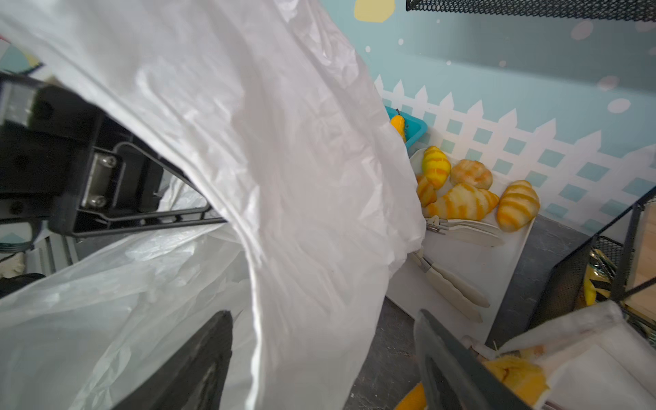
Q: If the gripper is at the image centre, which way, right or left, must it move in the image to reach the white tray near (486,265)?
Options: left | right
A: right
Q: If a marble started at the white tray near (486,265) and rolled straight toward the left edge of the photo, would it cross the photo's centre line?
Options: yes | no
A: yes
